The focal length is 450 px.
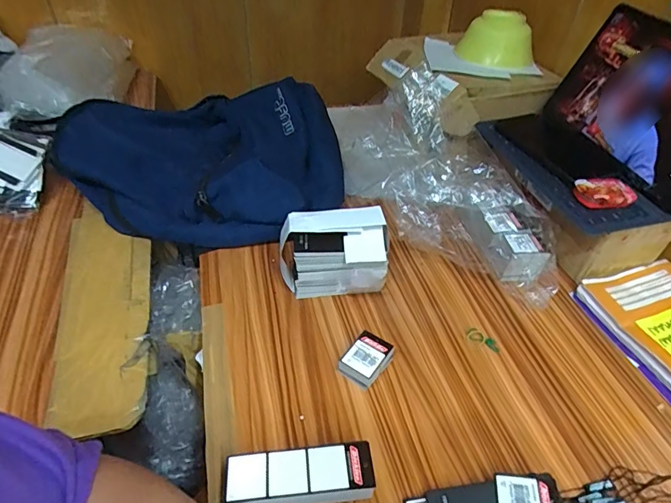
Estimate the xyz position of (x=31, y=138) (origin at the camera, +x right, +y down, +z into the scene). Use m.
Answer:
(-0.470, -0.175, 0.690)

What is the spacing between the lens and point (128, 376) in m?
0.47

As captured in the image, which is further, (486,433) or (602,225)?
(602,225)

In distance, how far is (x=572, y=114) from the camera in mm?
662

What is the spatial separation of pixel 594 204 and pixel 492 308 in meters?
0.17

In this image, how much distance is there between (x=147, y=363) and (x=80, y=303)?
0.14 meters

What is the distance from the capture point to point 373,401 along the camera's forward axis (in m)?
0.47

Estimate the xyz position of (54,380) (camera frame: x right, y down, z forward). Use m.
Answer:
(-0.295, 0.135, 0.469)

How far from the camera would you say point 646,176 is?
0.56 meters

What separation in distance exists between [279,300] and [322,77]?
2.934 feet

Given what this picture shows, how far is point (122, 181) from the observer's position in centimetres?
63.6

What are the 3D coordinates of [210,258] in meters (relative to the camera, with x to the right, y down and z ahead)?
(-0.172, 0.009, 0.615)

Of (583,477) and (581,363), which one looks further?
(581,363)

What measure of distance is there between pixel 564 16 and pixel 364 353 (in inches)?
25.75

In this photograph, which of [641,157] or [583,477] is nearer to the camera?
[583,477]

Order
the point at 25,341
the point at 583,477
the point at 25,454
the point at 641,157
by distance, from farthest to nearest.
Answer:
the point at 641,157
the point at 25,341
the point at 583,477
the point at 25,454

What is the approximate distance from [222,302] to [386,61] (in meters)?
0.54

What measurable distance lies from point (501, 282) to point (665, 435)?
0.23m

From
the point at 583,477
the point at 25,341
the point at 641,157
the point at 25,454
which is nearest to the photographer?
the point at 25,454

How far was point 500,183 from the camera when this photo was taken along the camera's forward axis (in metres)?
0.56

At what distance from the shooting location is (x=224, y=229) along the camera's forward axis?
23.68 inches

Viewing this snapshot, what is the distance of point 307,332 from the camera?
1.726ft

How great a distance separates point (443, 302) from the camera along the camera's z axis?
1.875ft
